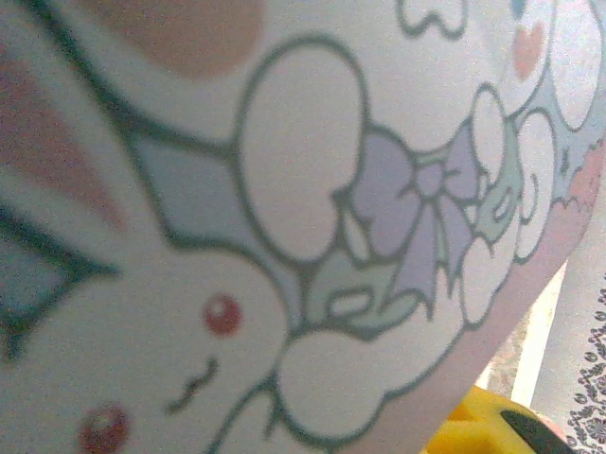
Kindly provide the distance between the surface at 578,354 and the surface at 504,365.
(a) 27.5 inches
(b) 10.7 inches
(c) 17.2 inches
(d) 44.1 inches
b
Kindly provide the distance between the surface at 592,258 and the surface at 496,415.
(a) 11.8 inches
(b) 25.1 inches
b
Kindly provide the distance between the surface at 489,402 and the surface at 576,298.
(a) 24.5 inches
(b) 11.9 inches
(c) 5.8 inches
a
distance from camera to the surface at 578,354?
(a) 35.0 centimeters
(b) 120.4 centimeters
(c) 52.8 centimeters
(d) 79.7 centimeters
c
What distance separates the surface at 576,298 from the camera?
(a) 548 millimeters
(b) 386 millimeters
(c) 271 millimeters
a
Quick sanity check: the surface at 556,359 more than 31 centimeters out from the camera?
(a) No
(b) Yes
b
